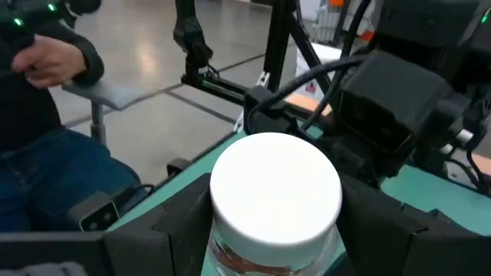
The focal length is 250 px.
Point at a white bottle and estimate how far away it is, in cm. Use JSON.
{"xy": [275, 185], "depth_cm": 8.5}
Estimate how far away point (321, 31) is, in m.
2.345
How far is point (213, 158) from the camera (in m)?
0.454
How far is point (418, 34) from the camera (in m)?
0.160
